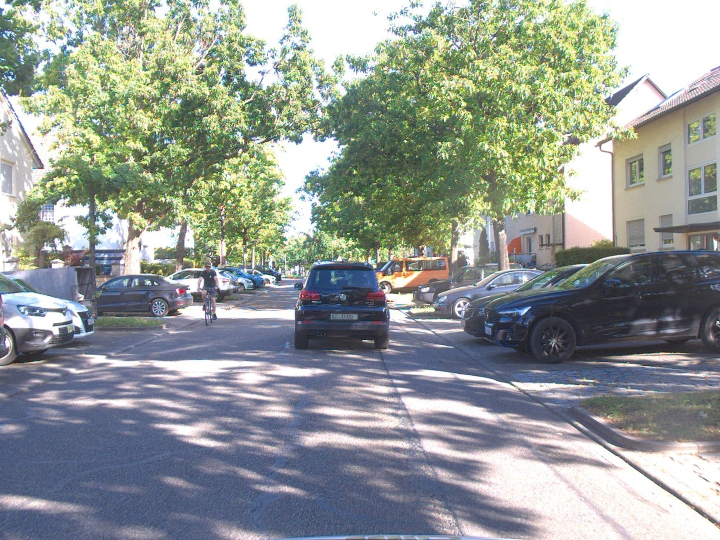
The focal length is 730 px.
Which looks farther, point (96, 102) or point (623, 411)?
point (96, 102)

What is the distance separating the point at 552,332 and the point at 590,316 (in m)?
0.67

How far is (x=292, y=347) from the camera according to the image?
46.9 feet

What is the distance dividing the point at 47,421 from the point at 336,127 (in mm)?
25135

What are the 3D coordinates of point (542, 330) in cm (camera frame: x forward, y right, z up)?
(1170, 293, -92)

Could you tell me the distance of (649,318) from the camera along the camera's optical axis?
11.8 metres

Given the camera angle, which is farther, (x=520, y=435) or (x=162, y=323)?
(x=162, y=323)

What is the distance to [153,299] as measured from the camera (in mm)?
25555

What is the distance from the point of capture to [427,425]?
7.28 metres

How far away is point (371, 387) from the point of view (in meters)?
9.48

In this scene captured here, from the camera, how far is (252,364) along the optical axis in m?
11.9

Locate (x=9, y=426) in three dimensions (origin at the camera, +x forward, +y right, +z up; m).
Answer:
(7.62, -3.66, -1.56)

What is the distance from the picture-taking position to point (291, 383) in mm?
9898

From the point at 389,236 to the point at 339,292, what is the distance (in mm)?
41645

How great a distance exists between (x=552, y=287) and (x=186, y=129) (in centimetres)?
2090

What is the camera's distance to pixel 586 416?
7664 mm

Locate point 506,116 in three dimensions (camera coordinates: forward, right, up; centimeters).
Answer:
(2434, 493, 492)

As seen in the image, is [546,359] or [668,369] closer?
[668,369]

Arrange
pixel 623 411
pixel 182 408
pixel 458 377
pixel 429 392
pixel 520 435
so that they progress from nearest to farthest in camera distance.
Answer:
1. pixel 520 435
2. pixel 623 411
3. pixel 182 408
4. pixel 429 392
5. pixel 458 377

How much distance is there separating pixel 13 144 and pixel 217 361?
24101 millimetres

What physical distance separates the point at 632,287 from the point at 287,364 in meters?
5.75

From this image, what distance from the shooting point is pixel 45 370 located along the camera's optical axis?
12.2 meters

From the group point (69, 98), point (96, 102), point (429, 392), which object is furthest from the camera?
point (69, 98)
